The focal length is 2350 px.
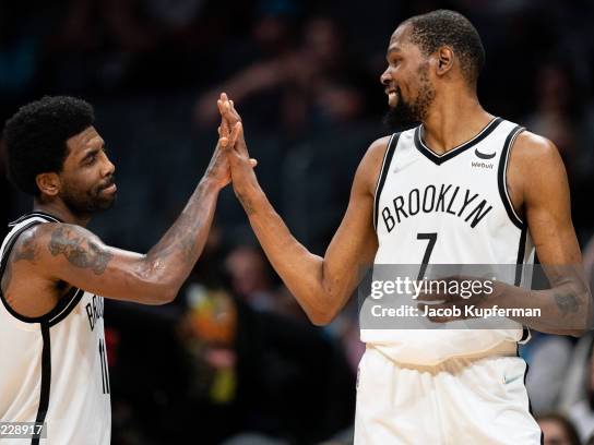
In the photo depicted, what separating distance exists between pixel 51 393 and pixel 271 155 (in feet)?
33.5

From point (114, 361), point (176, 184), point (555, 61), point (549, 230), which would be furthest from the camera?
point (176, 184)

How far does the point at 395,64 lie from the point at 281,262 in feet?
3.21

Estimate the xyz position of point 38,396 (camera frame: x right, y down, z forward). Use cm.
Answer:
(-100, 68, 914)

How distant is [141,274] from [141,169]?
38.2ft

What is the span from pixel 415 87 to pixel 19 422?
211cm

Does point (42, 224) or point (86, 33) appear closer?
point (42, 224)

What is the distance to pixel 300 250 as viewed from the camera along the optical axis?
997cm

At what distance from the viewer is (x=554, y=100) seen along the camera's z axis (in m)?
16.9

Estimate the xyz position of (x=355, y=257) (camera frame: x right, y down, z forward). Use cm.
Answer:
(24, 15, 985)

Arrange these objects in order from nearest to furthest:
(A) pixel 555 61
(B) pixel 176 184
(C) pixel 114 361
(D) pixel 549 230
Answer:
(D) pixel 549 230, (C) pixel 114 361, (A) pixel 555 61, (B) pixel 176 184

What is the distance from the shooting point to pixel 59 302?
938cm

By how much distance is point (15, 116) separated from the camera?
9.71m

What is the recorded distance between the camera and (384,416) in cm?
899

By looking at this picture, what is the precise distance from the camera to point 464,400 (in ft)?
28.9

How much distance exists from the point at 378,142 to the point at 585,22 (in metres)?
9.84

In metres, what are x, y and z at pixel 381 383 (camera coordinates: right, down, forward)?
(0.33, 0.62, 9.08)

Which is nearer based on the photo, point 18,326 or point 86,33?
point 18,326

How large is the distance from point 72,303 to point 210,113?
37.6 feet

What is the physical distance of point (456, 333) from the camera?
881 centimetres

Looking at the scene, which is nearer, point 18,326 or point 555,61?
point 18,326

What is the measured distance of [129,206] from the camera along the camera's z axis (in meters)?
20.6

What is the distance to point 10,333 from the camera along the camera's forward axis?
30.4ft
